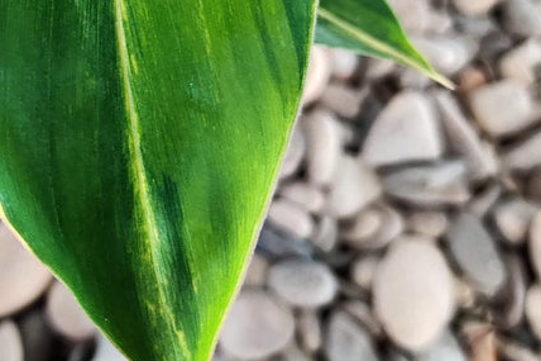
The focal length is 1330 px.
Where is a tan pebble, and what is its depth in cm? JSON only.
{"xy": [413, 293], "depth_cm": 30.7}
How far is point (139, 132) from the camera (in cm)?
20.3
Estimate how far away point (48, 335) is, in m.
0.301
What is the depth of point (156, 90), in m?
0.203
